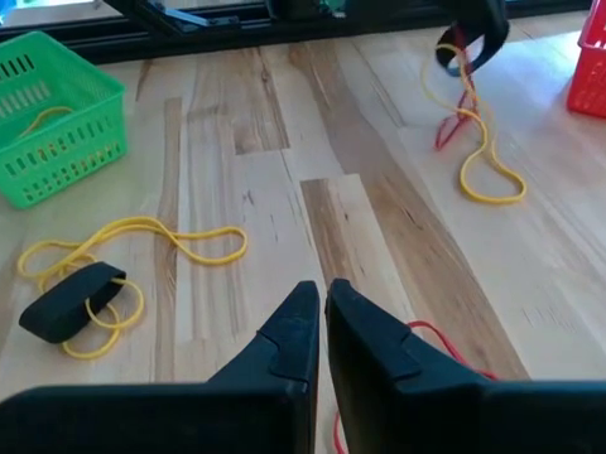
1. Tell me how far into the scene point (104, 349) sits, measured from the camera.
a. 21cm
b. 13cm
a. 21cm
2. Tell me how far into the scene point (567, 139) sits, measured from the camera.
a. 17cm
b. 33cm
c. 64cm
b. 33cm
3. Tell me how far into the scene point (139, 252) sits, measured from the camera.
a. 26cm
b. 36cm
c. 13cm
d. 18cm
a. 26cm
